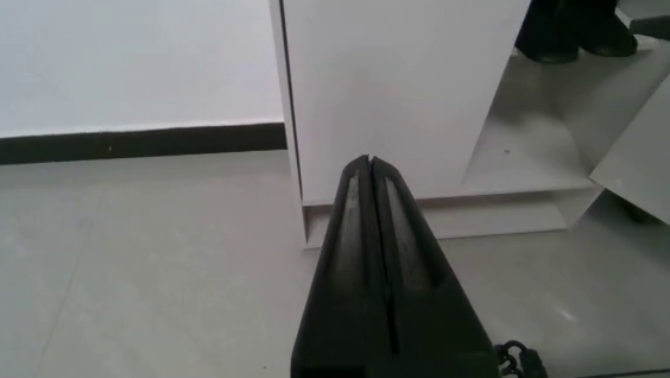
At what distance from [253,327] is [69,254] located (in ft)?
1.026

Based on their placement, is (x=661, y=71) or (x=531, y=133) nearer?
(x=661, y=71)

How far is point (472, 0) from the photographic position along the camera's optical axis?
0.317 m

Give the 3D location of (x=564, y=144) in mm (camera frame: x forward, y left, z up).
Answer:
(561, -338, 66)

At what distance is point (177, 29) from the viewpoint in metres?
0.543

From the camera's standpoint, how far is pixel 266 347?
0.515 m

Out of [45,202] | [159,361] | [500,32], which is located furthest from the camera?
[45,202]

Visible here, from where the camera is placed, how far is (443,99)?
1.295 ft

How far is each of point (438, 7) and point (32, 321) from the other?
2.091ft

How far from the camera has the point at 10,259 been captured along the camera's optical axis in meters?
0.582

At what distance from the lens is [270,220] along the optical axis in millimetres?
632

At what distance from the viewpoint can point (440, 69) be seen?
0.367 m

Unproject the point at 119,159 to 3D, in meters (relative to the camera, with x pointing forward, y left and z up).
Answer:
(0.695, 0.388, 0.053)

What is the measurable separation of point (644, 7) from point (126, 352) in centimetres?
76.0

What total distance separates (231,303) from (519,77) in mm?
581

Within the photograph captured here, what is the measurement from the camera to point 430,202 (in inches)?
24.89

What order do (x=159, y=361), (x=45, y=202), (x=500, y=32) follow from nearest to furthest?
(x=500, y=32), (x=159, y=361), (x=45, y=202)

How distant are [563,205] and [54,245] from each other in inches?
31.95

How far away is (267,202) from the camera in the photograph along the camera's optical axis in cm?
65.1

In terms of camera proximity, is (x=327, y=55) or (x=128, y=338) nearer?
(x=327, y=55)

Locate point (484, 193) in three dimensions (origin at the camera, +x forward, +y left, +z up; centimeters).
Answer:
(52.0, -20.2, -0.6)

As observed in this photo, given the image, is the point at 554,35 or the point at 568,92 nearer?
the point at 554,35

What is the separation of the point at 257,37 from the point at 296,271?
1.145 feet
